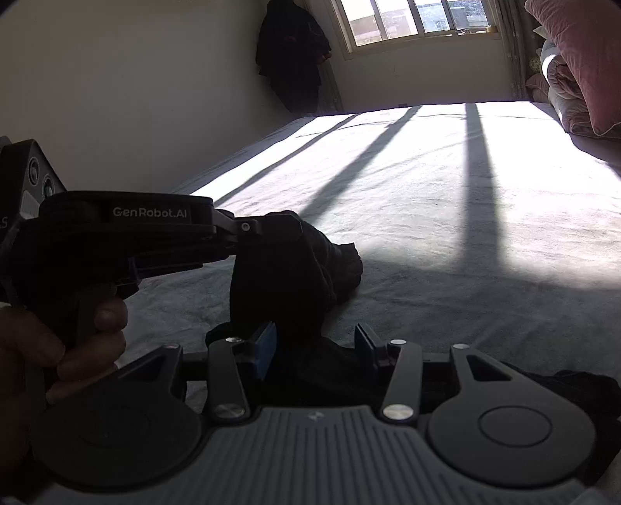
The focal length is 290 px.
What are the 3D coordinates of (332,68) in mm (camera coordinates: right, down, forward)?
(166, -1743, 2247)

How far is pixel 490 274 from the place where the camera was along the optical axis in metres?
0.264

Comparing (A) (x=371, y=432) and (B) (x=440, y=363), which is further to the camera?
(B) (x=440, y=363)

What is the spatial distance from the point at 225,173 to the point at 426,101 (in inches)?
73.89

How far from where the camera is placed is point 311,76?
2.083 metres

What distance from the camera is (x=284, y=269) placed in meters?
0.170

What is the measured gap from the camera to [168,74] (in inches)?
56.88

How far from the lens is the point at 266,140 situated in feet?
4.647

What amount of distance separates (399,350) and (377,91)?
2640mm

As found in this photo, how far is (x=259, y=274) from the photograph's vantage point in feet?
0.560

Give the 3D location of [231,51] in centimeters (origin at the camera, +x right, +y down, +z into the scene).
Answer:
(-66.6, -165.0, 181.2)

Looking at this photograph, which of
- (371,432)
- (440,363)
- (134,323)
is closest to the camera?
(371,432)

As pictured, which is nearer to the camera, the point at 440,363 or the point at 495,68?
the point at 440,363

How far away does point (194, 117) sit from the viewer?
1.692 meters

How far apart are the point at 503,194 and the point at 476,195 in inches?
1.91

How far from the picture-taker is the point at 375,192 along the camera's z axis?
0.512 meters

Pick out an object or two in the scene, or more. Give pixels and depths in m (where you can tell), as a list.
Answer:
- black garment (295, 264)
- grey bed (446, 218): 0.376 m

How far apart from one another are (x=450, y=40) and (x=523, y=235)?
7.565 ft
